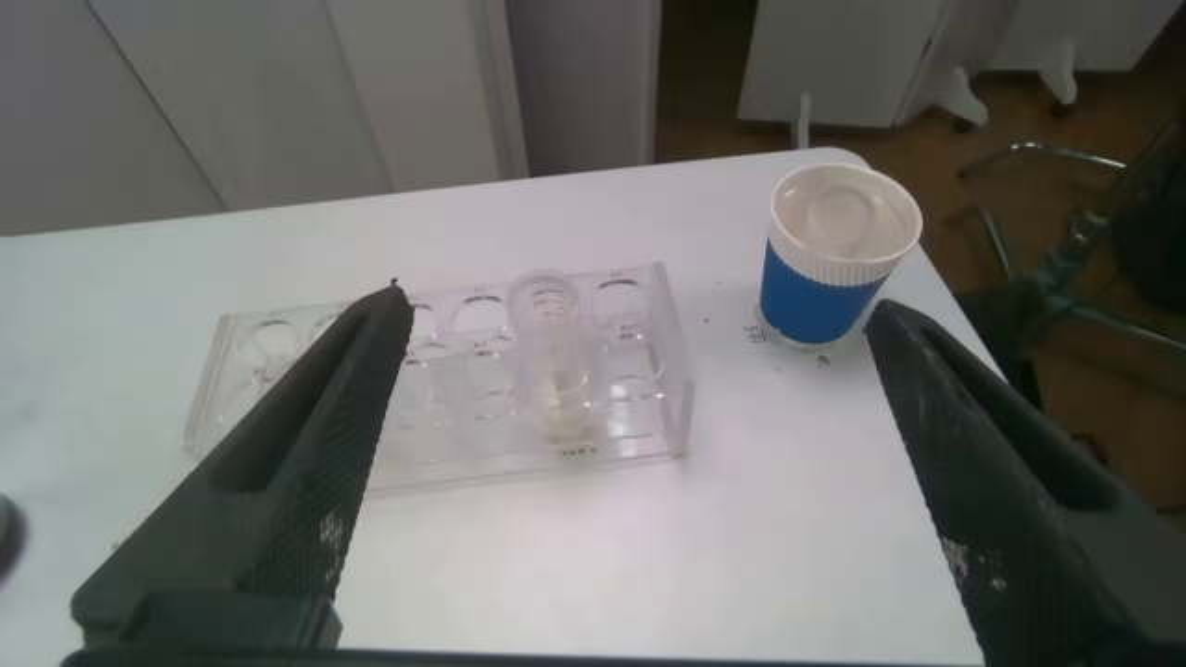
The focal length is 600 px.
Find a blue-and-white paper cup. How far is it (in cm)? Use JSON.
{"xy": [845, 215], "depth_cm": 30.0}
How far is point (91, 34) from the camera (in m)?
1.071
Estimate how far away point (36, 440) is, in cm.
35.7
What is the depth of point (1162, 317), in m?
1.226
